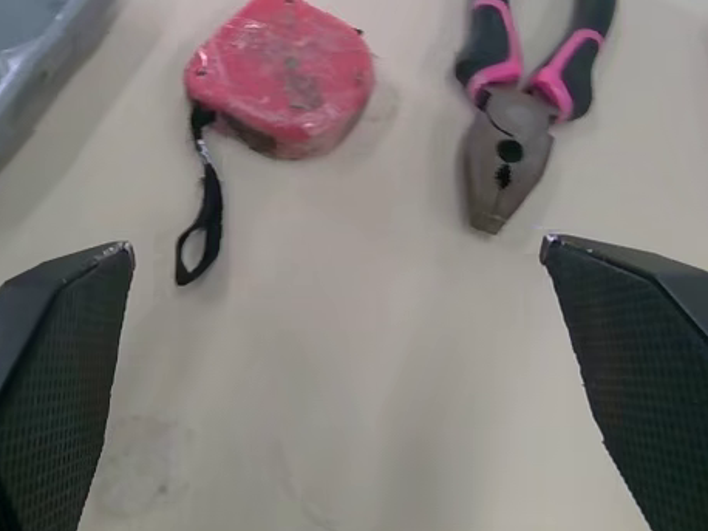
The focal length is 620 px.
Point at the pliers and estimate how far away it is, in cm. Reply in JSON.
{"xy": [509, 138], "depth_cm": 20.0}
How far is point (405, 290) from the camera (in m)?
0.186
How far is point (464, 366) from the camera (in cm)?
17.5
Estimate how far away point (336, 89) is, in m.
0.204
